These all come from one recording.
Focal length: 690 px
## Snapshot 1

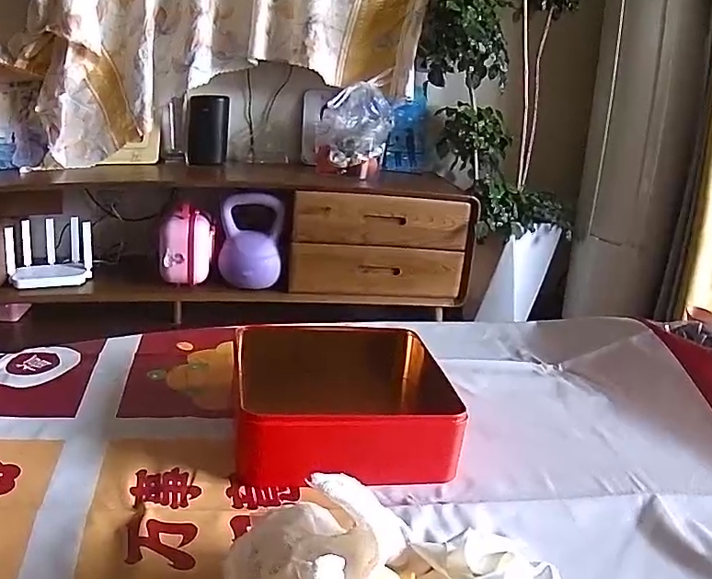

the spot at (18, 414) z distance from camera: 0.56 metres.
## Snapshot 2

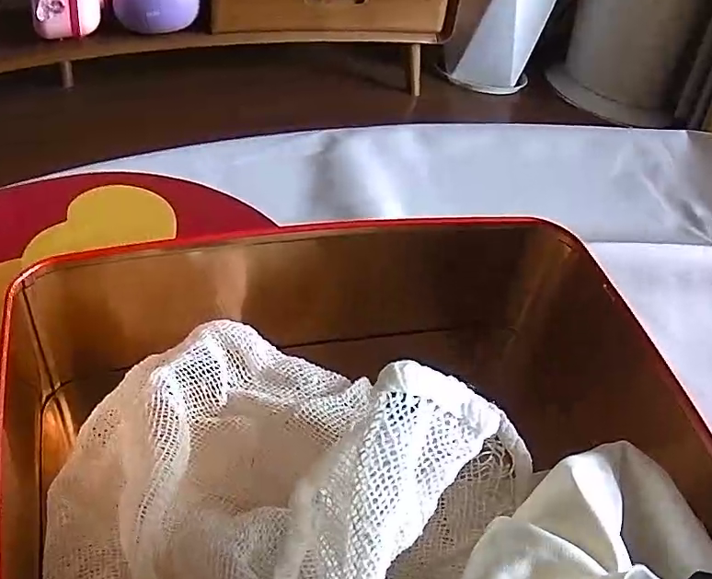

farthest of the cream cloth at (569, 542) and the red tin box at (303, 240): The red tin box.
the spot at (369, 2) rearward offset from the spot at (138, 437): 1.17 metres.
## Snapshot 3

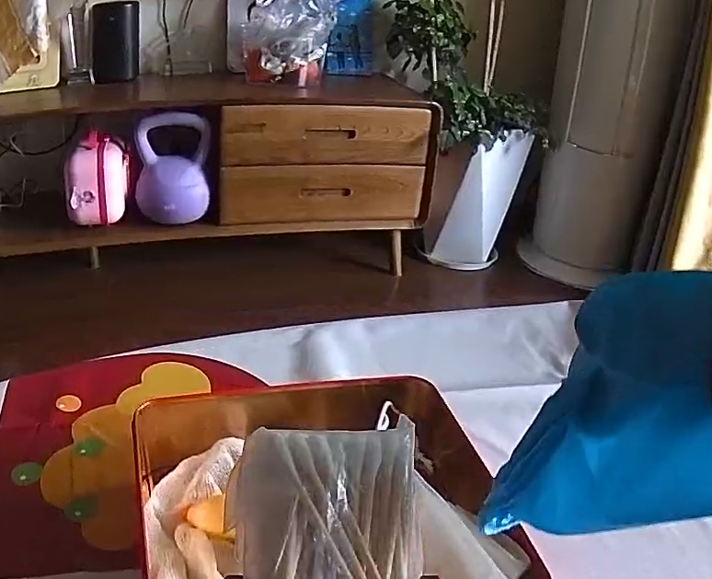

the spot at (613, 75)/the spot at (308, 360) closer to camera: The spot at (308, 360).
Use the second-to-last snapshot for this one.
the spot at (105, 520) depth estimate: 0.15 metres.
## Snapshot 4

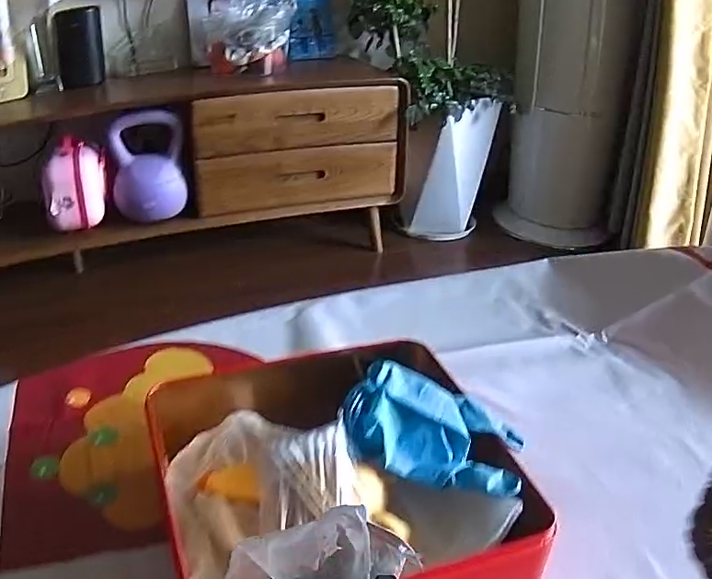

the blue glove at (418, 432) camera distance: 0.35 metres.
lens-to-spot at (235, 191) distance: 1.59 metres.
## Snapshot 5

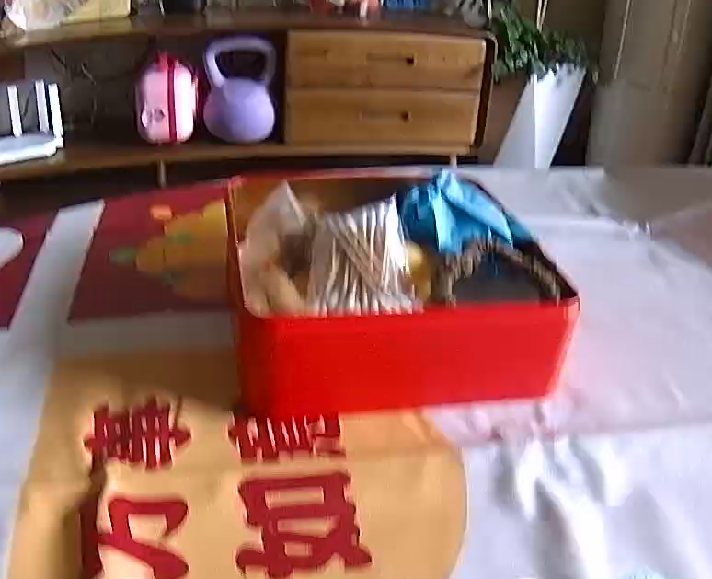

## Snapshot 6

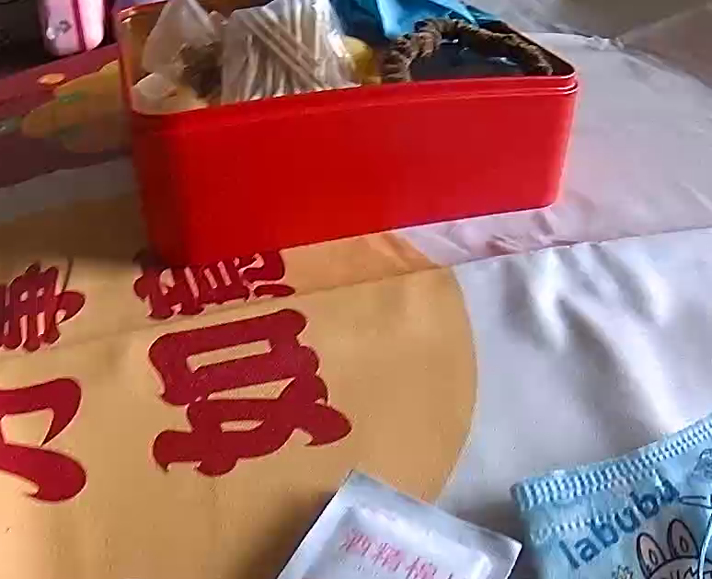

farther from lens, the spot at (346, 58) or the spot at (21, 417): The spot at (346, 58).
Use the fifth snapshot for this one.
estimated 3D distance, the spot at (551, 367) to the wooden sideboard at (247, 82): 1.41 metres.
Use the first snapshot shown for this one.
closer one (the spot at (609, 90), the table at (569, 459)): The table at (569, 459).
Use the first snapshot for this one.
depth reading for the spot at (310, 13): 1.83 metres.
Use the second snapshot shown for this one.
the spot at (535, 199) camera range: 0.35 metres.
